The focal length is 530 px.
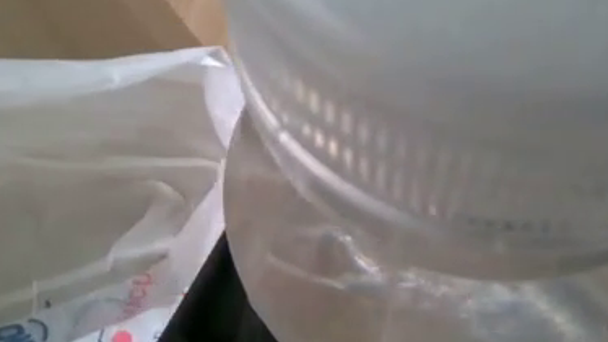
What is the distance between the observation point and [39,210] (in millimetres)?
391

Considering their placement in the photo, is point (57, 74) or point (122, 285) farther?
point (122, 285)

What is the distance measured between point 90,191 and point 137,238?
51mm

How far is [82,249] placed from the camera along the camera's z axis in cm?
40.3

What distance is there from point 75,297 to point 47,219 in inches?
2.30

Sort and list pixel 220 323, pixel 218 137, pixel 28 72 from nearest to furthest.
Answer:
pixel 220 323 < pixel 28 72 < pixel 218 137

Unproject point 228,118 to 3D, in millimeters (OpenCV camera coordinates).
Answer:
(-50, -36, 374)

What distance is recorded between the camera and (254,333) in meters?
0.085

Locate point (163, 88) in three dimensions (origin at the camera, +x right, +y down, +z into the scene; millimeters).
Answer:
(-88, -52, 357)

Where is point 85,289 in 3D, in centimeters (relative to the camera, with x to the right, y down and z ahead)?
(-15.2, 8.3, 39.0)

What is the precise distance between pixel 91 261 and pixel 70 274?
0.055ft

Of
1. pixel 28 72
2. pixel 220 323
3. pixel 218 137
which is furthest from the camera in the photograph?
pixel 218 137

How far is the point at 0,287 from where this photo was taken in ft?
1.205

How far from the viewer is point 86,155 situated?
37.3 cm

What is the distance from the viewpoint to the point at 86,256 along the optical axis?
404mm

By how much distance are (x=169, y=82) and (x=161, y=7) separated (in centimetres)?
38.6

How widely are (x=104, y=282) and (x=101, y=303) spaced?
0.063 ft

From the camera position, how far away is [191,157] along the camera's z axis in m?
0.414

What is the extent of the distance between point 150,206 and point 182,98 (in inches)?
4.20

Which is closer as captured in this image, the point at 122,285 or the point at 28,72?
the point at 28,72

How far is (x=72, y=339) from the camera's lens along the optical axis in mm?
353

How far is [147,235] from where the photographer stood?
0.428m
